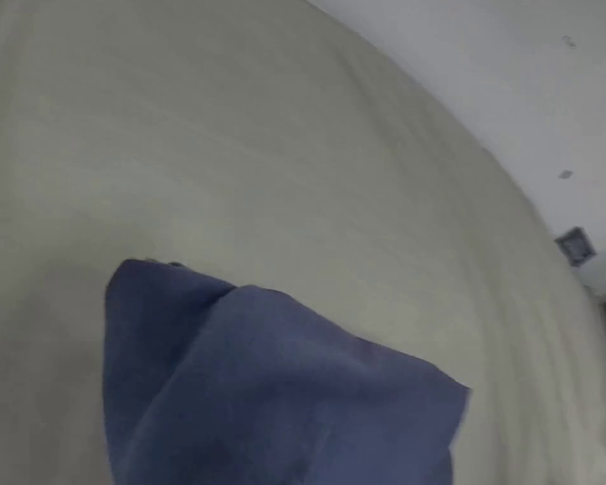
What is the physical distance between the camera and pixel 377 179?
36.9 cm

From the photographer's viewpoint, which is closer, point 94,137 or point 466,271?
point 94,137

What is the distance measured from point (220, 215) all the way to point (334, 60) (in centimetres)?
43.5

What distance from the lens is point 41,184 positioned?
15.8cm

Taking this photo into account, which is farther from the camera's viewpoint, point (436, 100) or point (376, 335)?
point (436, 100)

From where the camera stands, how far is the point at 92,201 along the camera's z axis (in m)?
0.171

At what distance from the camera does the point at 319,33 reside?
0.621 meters

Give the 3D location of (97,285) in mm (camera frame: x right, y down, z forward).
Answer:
(-94, 16, 149)

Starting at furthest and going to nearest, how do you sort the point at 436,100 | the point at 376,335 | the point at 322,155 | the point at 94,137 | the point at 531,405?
the point at 436,100, the point at 531,405, the point at 322,155, the point at 376,335, the point at 94,137

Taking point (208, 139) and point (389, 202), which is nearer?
point (208, 139)

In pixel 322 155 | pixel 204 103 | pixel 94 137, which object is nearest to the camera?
pixel 94 137

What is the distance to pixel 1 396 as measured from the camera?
9.7 centimetres

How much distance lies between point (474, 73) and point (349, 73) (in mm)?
634

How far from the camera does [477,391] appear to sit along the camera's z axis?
0.297 metres

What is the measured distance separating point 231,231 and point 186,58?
0.197 meters

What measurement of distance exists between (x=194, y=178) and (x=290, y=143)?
0.113m

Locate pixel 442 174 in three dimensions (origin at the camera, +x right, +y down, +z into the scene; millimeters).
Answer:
(205, -105, 521)

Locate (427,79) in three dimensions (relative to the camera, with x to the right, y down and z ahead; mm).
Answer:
(371, -477, 985)

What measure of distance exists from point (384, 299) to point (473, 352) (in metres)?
0.130

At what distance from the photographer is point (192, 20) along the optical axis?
0.370 metres

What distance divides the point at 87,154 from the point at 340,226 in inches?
7.23

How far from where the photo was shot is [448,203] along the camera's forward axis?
0.466 m

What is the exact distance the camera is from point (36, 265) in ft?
0.443
